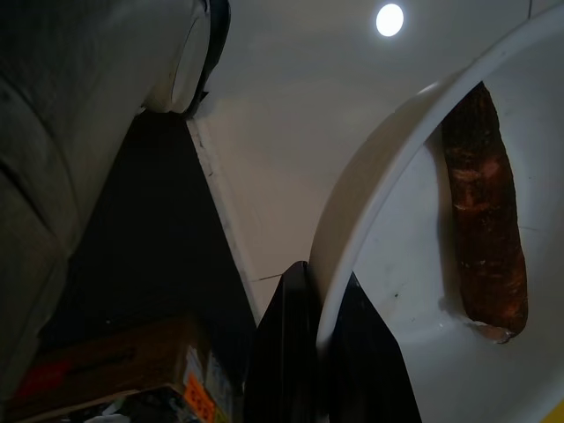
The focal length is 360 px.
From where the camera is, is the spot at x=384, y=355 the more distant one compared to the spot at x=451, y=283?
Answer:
no
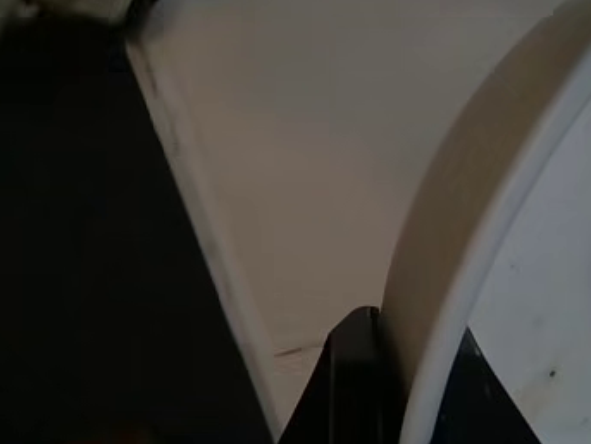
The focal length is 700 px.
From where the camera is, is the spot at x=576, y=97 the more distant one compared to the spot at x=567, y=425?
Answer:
no
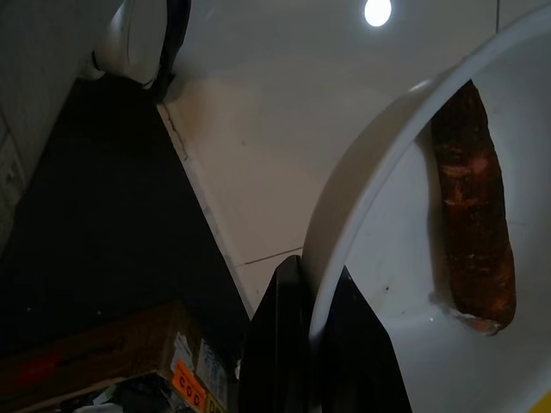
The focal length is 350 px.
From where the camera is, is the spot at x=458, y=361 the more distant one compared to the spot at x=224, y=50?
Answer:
no
